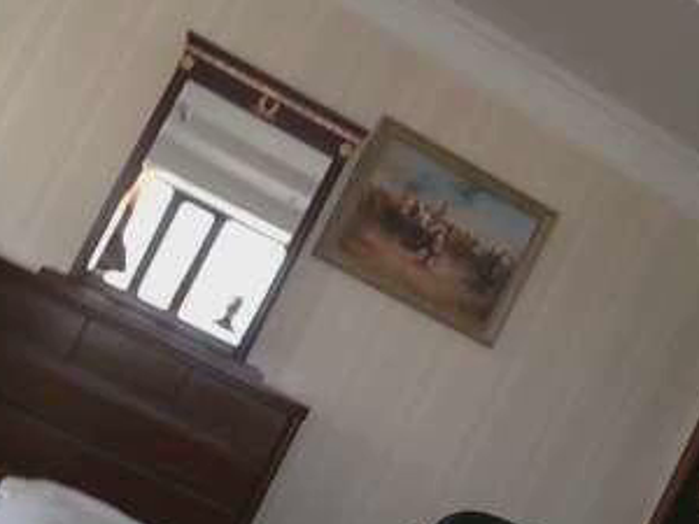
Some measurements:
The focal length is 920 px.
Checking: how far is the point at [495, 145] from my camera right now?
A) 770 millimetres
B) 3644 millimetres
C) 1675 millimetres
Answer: B
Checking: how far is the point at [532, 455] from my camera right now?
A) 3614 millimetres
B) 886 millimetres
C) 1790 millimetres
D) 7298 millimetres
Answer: A
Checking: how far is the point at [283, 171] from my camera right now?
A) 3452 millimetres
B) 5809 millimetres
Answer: A
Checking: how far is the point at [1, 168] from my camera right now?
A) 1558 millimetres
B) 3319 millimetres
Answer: B
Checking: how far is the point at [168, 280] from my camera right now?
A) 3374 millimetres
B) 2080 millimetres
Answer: A
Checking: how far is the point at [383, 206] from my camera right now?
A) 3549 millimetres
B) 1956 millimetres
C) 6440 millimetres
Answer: A
